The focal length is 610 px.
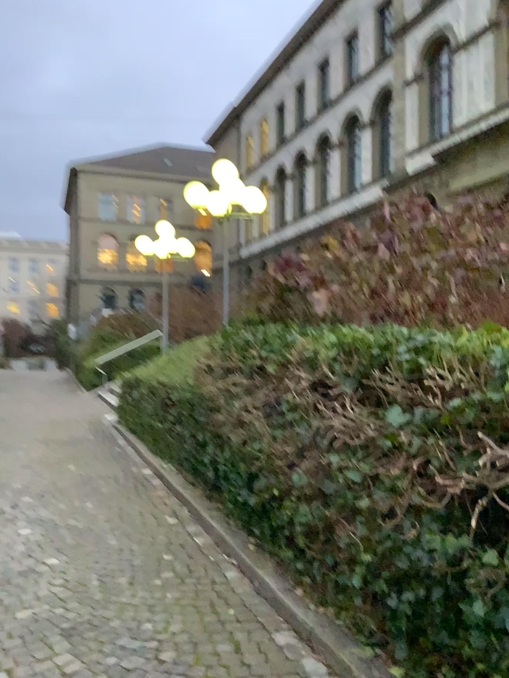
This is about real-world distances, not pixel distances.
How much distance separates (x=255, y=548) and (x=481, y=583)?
2.14m

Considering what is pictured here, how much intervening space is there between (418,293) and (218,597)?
2229 millimetres

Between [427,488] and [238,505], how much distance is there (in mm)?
2047

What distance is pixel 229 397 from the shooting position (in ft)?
15.8

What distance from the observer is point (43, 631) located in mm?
3133

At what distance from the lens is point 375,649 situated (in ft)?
8.85

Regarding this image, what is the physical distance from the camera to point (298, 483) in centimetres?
329

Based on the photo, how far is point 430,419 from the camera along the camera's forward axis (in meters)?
2.49

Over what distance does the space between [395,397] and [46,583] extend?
253 centimetres

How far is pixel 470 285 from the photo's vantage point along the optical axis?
11.9ft

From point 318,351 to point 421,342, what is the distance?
34.3 inches

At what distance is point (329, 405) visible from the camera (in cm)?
325

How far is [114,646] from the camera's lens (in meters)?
2.95

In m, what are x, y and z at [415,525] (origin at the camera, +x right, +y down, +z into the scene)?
(0.65, 0.75, 2.44)

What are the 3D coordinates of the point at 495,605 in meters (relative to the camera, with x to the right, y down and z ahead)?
(0.81, 0.90, 2.06)

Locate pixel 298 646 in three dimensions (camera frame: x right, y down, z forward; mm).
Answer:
(203, 1423, 2839)

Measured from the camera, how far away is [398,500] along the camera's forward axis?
259cm

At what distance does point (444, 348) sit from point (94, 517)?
341 centimetres
